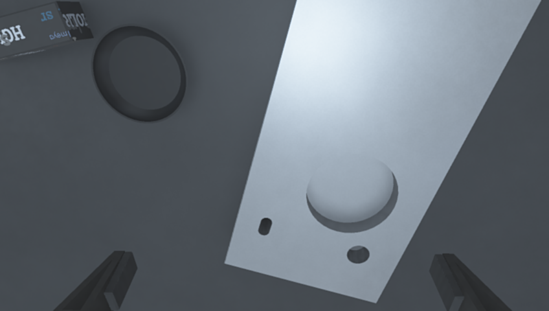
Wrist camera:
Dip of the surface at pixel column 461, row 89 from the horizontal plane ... 0 degrees
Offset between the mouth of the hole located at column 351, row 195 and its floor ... 1.1cm
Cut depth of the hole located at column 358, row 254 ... 1.3cm
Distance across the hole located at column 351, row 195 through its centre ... 5.1cm
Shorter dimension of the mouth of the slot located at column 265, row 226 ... 0.7cm
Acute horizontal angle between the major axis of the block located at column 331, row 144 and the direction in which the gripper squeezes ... 74 degrees
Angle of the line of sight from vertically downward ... 24 degrees
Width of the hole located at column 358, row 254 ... 1.4cm
